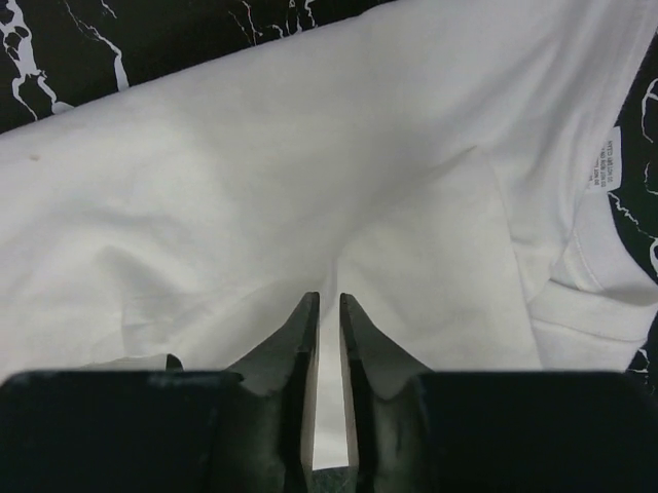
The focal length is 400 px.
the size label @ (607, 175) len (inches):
1.2
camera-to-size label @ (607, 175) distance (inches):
7.6
